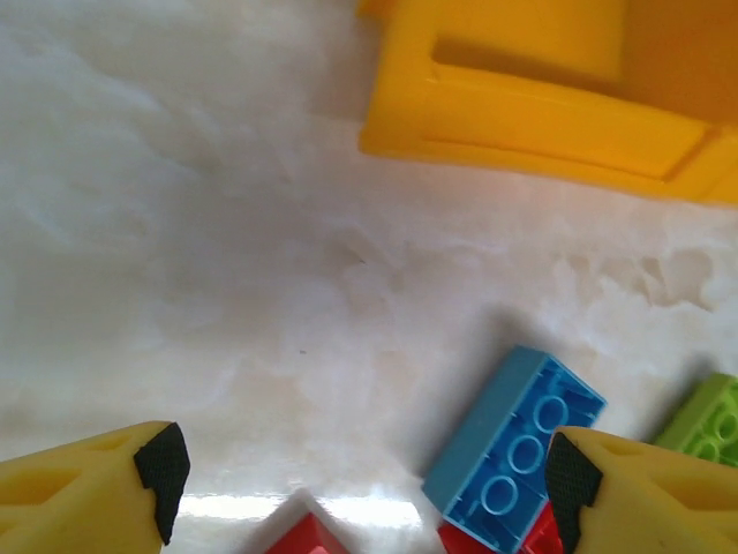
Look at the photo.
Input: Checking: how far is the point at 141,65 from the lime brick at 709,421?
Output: Around 253 millimeters
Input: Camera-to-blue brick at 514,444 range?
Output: Around 152 millimeters
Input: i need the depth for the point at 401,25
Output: Around 103 millimeters
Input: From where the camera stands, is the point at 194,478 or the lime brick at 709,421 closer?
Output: The point at 194,478
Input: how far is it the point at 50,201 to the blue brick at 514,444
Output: Around 165 millimeters
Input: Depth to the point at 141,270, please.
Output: Around 140 millimeters
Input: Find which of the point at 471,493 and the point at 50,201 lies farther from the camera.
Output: The point at 471,493
